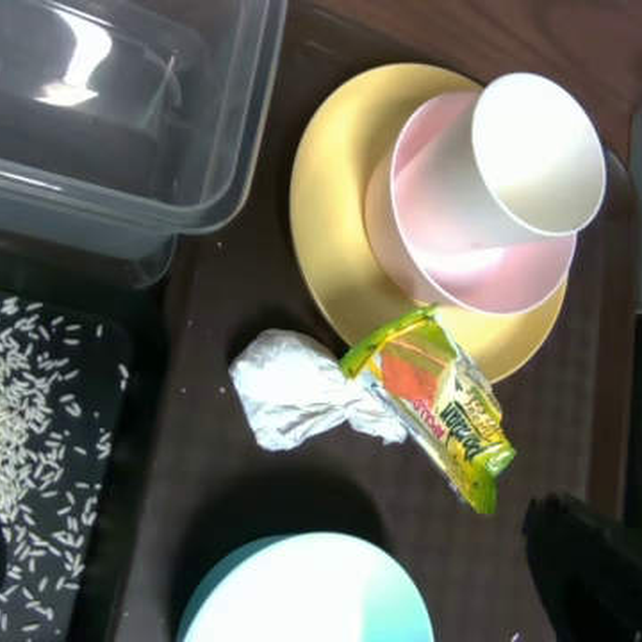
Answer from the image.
Would a gripper entering from the right border of the photo reach the white cup sooner than one entering from the left border? Answer: yes
If the image were rotated by four quarter turns, would the white cup sit on the right or left? Answer: right
